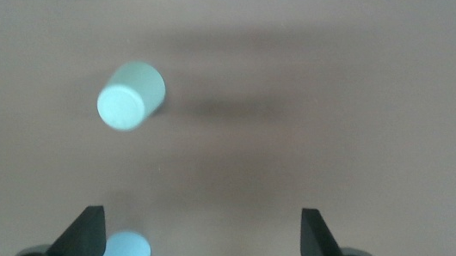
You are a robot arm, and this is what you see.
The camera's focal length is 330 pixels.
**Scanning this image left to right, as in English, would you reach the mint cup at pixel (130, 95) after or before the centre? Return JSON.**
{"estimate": "before"}

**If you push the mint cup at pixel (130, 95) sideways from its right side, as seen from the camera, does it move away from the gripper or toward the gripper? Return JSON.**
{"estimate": "away from the gripper"}

